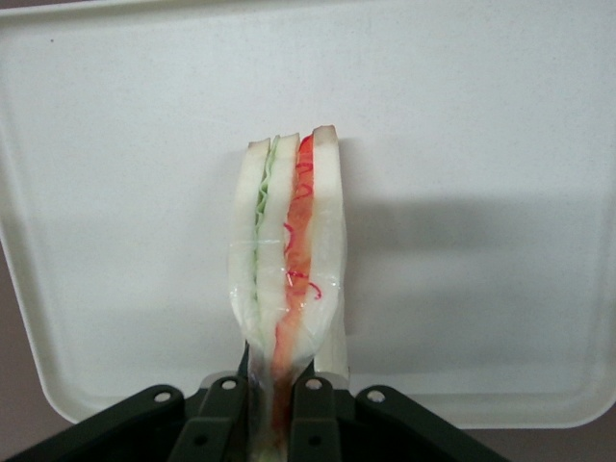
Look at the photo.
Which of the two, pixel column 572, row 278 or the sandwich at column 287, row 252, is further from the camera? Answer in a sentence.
Pixel column 572, row 278 lies farther out.
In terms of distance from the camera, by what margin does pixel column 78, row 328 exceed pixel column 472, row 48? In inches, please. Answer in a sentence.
I'd say 2.3 inches.
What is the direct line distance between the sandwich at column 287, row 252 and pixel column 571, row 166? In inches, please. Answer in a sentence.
The distance is about 6.8 inches.
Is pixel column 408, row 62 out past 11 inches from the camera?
Nope
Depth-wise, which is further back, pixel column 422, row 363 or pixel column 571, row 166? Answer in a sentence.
It's pixel column 422, row 363.
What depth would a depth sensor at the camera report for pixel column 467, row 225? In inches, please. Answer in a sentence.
It's 8.6 inches away.
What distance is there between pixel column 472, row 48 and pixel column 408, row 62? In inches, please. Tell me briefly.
Somewhere around 1.3 inches.
